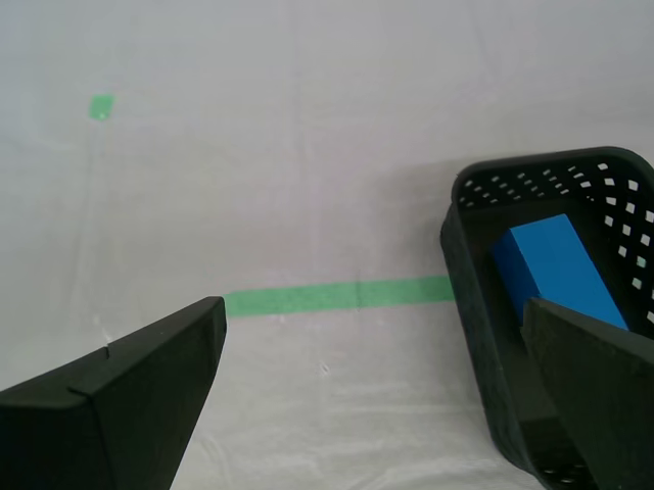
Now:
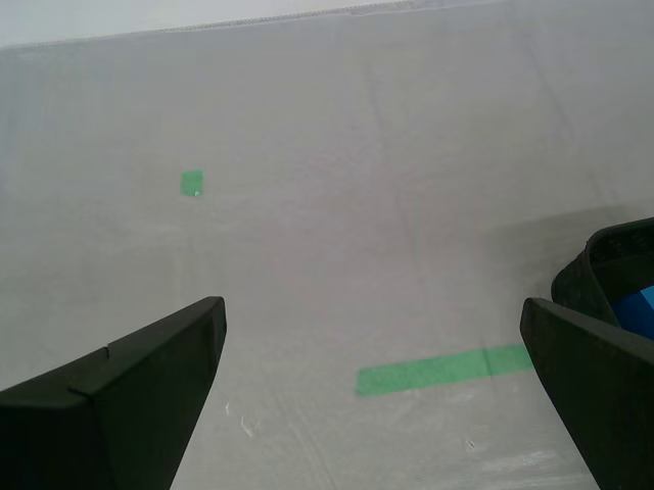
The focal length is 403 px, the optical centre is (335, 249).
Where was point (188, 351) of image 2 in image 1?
on the gripper
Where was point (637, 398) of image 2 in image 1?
on the gripper
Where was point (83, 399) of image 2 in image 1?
on the gripper
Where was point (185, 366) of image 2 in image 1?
on the gripper
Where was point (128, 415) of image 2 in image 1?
on the gripper
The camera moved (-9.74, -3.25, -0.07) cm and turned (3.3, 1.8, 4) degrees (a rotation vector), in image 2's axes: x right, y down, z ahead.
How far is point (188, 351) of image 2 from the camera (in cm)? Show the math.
Same point in image 1: it moves with the camera, so can't triangulate
Estimated depth ~ 8.5 cm
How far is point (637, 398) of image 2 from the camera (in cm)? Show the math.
Same point in image 1: it moves with the camera, so can't triangulate
Estimated depth ~ 7.0 cm
